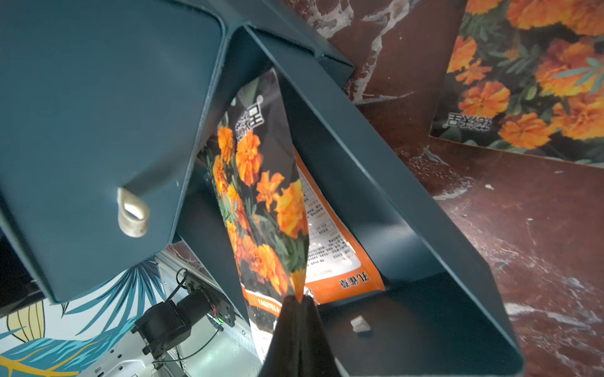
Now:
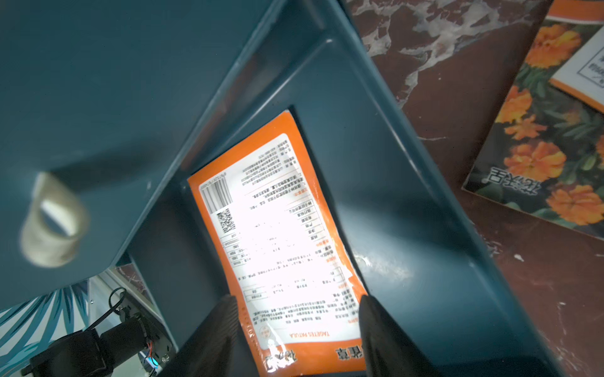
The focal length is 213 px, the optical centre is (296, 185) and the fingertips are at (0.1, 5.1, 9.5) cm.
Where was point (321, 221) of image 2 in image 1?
[309, 187]
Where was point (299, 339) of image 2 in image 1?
[312, 278]
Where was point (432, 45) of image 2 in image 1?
[390, 7]
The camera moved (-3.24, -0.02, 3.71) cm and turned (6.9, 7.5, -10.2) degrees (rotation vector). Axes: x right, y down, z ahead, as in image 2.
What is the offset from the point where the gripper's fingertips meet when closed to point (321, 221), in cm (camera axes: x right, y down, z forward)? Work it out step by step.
Same point in image 1: (309, 187)
Lens distortion: small
With the camera's turn undone = (309, 187) rotated by (-6.9, -7.5, 10.2) degrees = (278, 213)
Shift in x = 278 − 321 = -43 px
Pixels from centre = 278 − 296 = -18 px
Depth = (focal length × move right − pixels from centre × move ahead) ÷ shift = (213 × (-3.24) − (-18) × 3.71) ÷ (-43) = (-690.12 − (-66.78)) ÷ (-43) = -623.34 ÷ (-43) = 14.5 cm
Right of the camera ≈ 1.7 cm
Down from the camera ≈ 2.3 cm
Offset = (right, down, depth) − fingertips = (1.7, 2.3, 14.5) − (0.1, 5.1, 9.5) = (1.6, -2.8, 5.0) cm
Is that point where the fingertips would close? no
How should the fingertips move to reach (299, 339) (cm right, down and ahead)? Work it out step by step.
Same point in image 1: (312, 278)
Lens distortion: small
With the camera's turn undone = (312, 278) rotated by (-6.9, -7.5, 10.2) degrees = (264, 310)
Shift in x = 264 − 299 = -35 px
Pixels from centre = 264 − 296 = -32 px
Depth = (focal length × move right − pixels from centre × move ahead) ÷ shift = (213 × (-3.24) − (-32) × 3.71) ÷ (-35) = (-690.12 − (-118.72)) ÷ (-35) = -571.4 ÷ (-35) = 16.3 cm
Right of the camera ≈ 0.2 cm
Down from the camera ≈ 11.1 cm
Offset = (right, down, depth) − fingertips = (0.2, 11.1, 16.3) − (0.1, 5.1, 9.5) = (0.1, 6.0, 6.8) cm
Is that point where the fingertips would close? no
